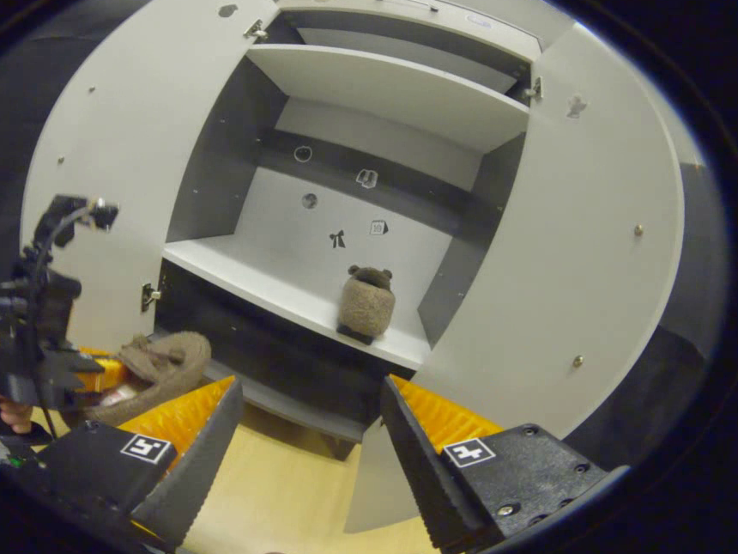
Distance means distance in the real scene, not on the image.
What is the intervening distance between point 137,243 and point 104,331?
0.574 ft

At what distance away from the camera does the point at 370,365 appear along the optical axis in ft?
2.19

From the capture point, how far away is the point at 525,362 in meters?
0.19

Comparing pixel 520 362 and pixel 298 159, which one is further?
pixel 298 159

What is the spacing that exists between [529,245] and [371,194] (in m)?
0.42

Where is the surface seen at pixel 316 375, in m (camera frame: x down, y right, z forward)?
(0.237, -0.104, 0.540)

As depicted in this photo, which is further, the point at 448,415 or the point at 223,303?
the point at 223,303

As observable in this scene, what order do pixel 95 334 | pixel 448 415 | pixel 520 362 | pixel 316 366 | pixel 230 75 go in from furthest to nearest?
pixel 316 366, pixel 230 75, pixel 95 334, pixel 520 362, pixel 448 415

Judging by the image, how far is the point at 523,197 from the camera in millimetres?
292

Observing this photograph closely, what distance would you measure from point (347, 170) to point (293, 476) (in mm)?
739

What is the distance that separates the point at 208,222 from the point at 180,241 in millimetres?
91

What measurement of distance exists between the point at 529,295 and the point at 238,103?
0.57 m

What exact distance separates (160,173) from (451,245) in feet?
1.89

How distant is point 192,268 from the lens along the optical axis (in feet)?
1.20

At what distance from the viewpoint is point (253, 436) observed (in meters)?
0.43

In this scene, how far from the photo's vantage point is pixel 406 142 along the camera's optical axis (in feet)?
1.86

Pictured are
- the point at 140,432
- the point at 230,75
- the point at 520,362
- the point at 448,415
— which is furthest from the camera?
the point at 230,75

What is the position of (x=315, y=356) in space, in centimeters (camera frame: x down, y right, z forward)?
(21.1, -12.0, 61.2)

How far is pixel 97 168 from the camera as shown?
169 mm

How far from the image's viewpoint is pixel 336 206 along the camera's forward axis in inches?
23.98

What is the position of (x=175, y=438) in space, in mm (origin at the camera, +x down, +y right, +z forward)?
(71, -68, 67)

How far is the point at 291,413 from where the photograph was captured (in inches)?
15.81

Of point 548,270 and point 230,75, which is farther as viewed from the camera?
point 230,75
